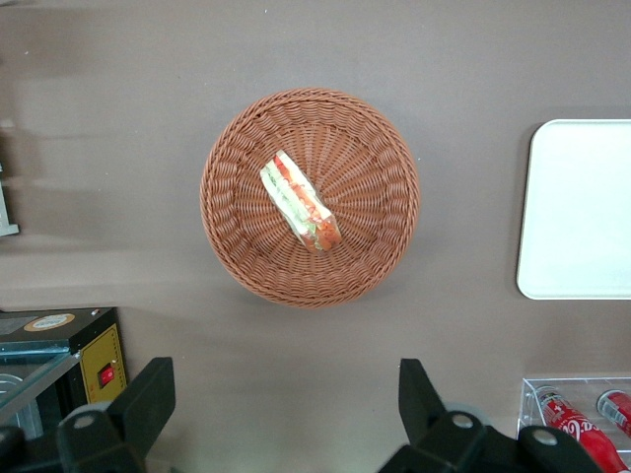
If the goal is clearance from the basket at (366, 187), is the correct sideways move for the gripper right or left?
A) left
B) right
=> A
Would the sandwich be too far for the gripper if its fingertips can move just 20cm?
A) No
B) Yes
=> B
Gripper should avoid the basket at (366, 187). Up or down in the image?
A) down
B) up
=> A
